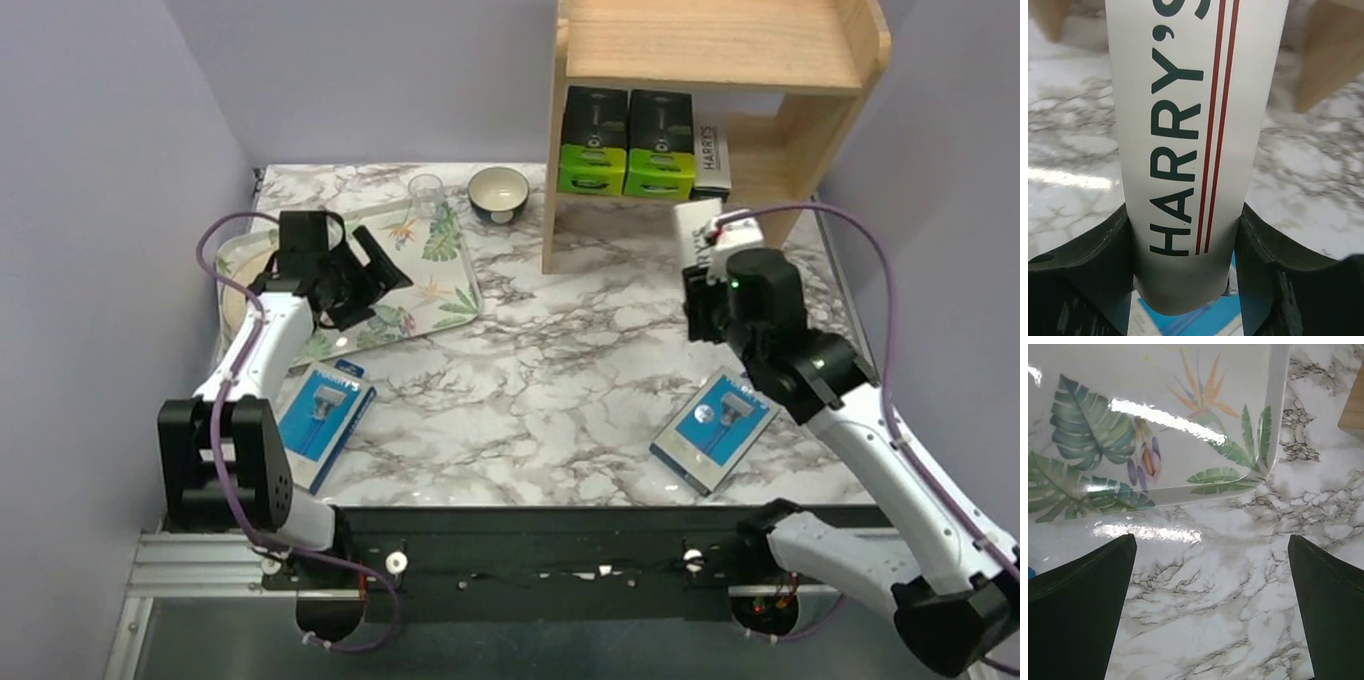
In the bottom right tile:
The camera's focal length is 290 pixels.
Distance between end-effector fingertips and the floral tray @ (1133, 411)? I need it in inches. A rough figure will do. 5 inches
